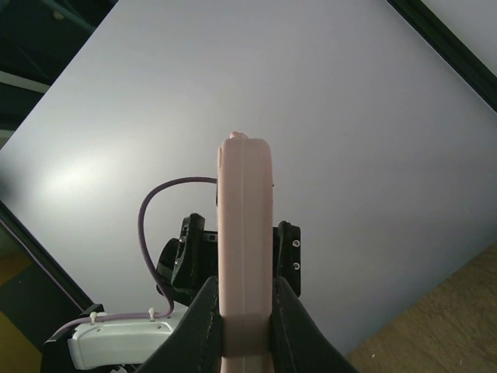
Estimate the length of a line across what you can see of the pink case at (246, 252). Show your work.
Actual size ≈ 1.2 cm
Edge pixels: (218, 252), (272, 252)
Apparent size = 272 − 218 = 54 px
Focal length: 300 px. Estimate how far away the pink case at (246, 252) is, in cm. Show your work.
Distance = focal length × actual size ÷ apparent size = 300 × 1.2 ÷ 54 = 6.7 cm
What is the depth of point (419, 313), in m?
0.577
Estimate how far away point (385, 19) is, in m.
0.624
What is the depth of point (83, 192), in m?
0.768
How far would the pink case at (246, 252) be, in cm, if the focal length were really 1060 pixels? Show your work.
Distance = focal length × actual size ÷ apparent size = 1060 × 1.2 ÷ 54 = 23.6 cm
